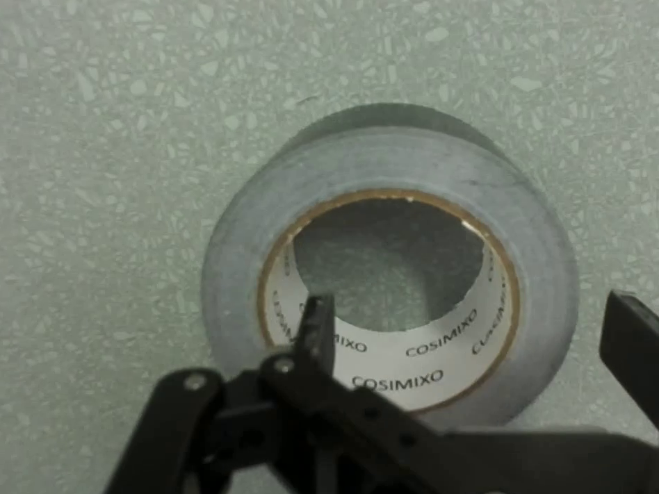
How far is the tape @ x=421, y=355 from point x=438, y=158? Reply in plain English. About 102 millimetres, straight-line.
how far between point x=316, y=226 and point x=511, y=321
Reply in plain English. It's about 94 millimetres.
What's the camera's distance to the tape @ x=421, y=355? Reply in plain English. Looks like 204 millimetres.
